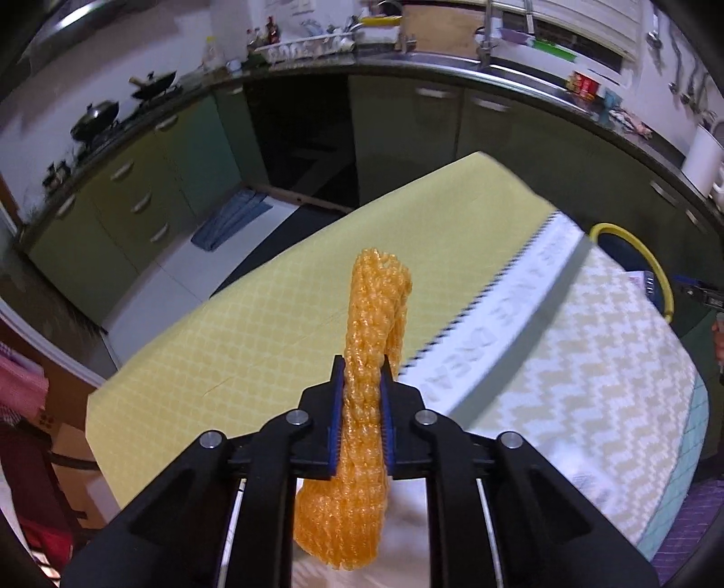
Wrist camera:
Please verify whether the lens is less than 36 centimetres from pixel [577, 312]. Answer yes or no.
Yes.

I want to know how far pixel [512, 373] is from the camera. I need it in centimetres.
About 20.1 centimetres.

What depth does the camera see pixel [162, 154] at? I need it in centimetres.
About 99.5 centimetres.

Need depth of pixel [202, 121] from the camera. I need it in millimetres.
About 1089 millimetres.

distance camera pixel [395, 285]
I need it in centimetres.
About 13.0 centimetres.

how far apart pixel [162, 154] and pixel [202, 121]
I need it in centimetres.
About 28.3 centimetres.

